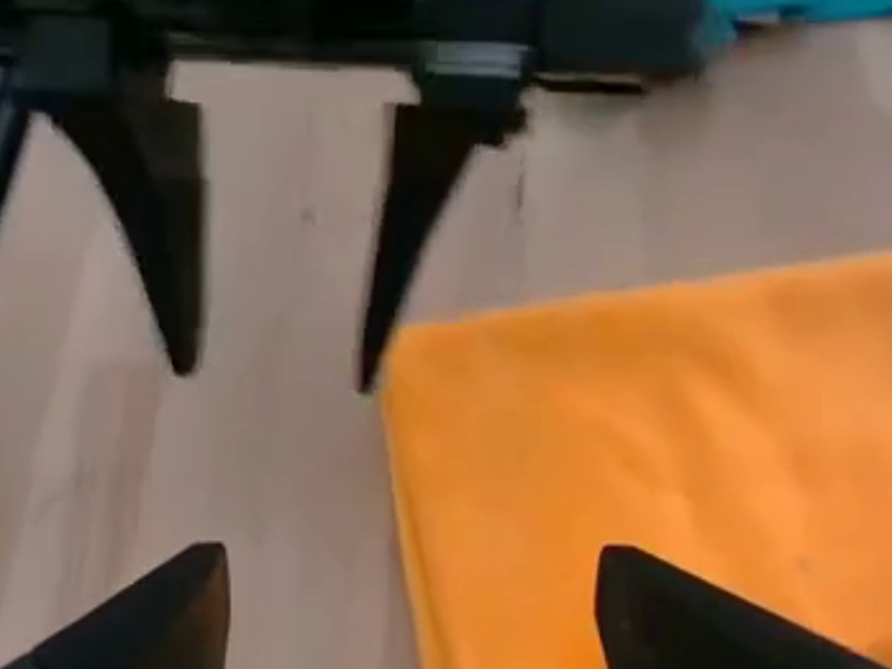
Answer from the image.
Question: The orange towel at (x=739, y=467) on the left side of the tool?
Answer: no

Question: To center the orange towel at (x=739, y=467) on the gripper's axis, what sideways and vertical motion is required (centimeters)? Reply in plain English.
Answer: You'd move 11.8 cm right and 5.0 cm down.

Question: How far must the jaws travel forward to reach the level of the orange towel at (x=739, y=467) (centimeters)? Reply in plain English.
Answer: Approx. 16.2 cm.

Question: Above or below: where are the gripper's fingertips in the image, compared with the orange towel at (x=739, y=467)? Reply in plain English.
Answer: The gripper's fingertips appear below the orange towel at (x=739, y=467) in the image.

